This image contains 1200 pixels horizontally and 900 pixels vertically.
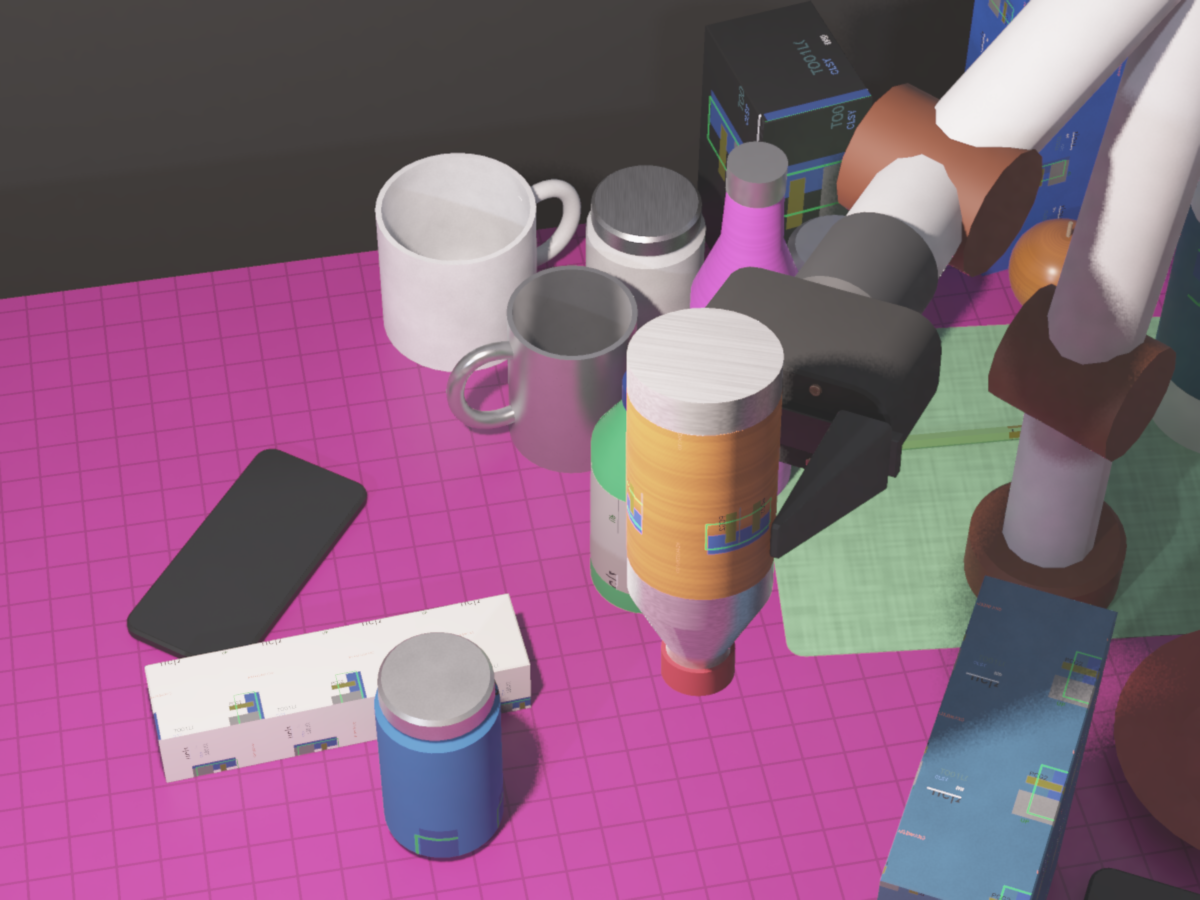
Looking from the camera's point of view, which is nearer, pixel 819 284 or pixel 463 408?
pixel 819 284

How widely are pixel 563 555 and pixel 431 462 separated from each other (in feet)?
0.33

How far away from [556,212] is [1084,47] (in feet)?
2.96

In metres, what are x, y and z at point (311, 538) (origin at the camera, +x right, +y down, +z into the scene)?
(-0.156, 0.048, 1.497)

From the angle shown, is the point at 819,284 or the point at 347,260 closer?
the point at 819,284

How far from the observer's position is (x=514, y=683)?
4.643ft

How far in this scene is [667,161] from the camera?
2.06 metres

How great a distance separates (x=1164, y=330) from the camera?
152.7 cm

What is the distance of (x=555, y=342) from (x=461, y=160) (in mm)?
121

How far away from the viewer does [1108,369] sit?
4.391 feet

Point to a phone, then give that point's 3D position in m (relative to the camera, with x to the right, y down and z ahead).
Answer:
(248, 557), at (-0.188, 0.058, 1.489)

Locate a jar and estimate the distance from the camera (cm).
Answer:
[439, 744], 130.0 cm

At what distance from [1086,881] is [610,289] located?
0.41m

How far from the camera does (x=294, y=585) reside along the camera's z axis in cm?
147.7

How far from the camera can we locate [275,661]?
1.41 meters

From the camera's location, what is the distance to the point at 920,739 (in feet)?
4.67

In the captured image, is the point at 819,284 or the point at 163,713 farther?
the point at 163,713

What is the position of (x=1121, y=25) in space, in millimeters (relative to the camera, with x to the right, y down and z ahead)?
(226, -184, 1202)

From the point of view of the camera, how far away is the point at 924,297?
3.876 ft
